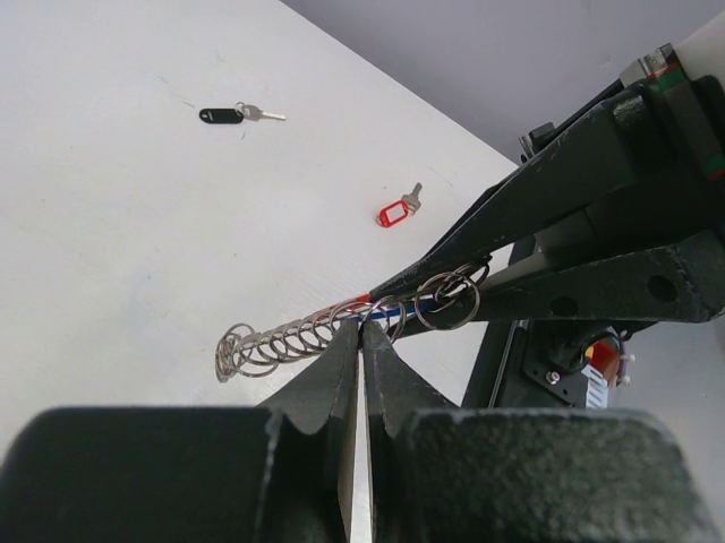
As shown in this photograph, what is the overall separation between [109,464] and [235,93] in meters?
0.564

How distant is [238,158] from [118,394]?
0.880ft

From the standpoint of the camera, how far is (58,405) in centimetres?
30.2

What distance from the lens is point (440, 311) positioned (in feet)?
0.559

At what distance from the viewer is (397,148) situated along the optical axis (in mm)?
592

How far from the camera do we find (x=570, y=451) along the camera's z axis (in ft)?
0.105

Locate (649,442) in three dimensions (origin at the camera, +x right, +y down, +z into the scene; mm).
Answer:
(21, 12, 32)

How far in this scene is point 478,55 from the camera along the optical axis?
65.5 centimetres

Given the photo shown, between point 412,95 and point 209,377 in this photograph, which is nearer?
point 209,377

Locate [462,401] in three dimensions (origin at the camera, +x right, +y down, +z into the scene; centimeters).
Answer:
(9.6, 12.0, 43.5)

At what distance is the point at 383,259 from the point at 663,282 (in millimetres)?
377

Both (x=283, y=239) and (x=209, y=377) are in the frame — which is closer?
(x=209, y=377)

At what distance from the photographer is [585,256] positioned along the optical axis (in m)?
0.138

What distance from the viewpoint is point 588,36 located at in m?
0.585

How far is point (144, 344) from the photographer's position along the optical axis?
344mm

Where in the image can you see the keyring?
(392, 214)

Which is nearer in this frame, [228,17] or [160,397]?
[160,397]

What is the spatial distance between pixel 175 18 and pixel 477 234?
577mm
